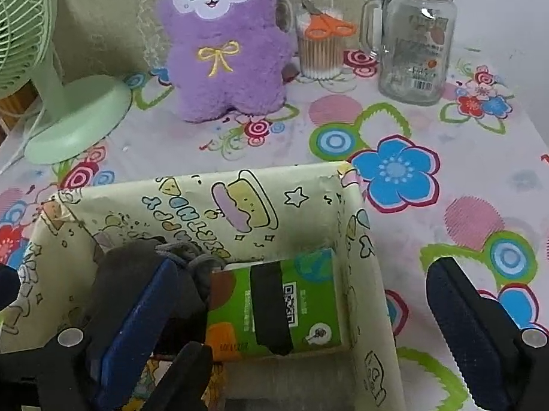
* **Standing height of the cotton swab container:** 8 cm.
